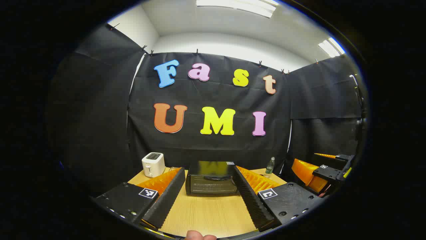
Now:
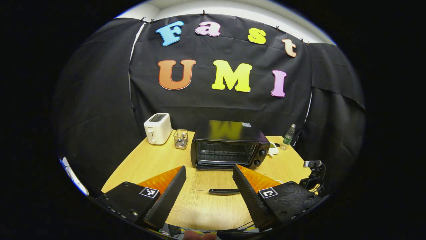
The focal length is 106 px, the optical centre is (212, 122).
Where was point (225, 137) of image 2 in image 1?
[214, 173]
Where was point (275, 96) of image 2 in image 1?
[256, 136]
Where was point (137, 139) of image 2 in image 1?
[132, 173]
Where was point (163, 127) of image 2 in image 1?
[159, 164]
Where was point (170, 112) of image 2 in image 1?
[164, 153]
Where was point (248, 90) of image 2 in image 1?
[232, 133]
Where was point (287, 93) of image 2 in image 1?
[267, 131]
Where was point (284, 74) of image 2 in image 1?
[264, 113]
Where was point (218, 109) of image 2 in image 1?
[206, 151]
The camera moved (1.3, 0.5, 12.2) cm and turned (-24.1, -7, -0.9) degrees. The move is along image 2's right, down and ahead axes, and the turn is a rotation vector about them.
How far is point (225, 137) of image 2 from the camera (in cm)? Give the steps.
Match in image 1: (214, 173)
Lens distortion: too large to triangulate
Depth by eye ≈ 40.3 cm
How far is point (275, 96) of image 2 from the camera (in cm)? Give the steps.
Match in image 1: (256, 136)
Lens distortion: too large to triangulate
Depth by eye ≈ 77.2 cm
